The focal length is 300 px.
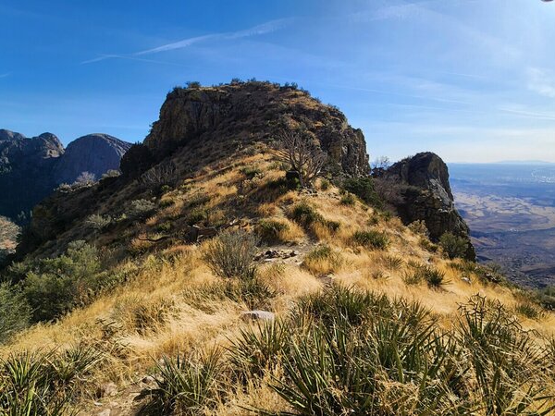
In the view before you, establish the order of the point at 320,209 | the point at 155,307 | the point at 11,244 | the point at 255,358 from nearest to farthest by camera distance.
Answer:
the point at 255,358 → the point at 155,307 → the point at 320,209 → the point at 11,244

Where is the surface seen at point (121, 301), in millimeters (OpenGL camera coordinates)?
(-2826, -1724, -5938)

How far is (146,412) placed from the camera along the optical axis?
287 centimetres

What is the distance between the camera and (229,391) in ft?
8.74

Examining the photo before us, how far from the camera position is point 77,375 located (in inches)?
131

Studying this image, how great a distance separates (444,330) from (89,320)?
5.64 meters

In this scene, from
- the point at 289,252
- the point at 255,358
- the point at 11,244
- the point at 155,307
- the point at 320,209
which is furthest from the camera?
the point at 11,244

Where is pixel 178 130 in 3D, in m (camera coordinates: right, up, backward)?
(-13.20, 10.51, -42.88)

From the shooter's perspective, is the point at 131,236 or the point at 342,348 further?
the point at 131,236

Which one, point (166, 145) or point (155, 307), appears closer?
point (155, 307)

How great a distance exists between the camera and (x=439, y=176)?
4051 cm

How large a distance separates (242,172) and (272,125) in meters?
15.7

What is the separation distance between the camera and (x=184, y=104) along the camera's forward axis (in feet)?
144

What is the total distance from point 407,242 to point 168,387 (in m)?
11.9

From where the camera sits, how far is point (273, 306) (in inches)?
197

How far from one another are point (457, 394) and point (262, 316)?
2.54 m

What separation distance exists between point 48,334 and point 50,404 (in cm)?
266

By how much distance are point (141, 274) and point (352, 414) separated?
287 inches

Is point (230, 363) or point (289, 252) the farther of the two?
point (289, 252)

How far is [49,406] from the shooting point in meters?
2.80

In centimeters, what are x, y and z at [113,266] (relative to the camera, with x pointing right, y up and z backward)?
(-518, -187, -1035)

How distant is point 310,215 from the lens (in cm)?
1217

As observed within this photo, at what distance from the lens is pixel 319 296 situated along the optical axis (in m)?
4.67
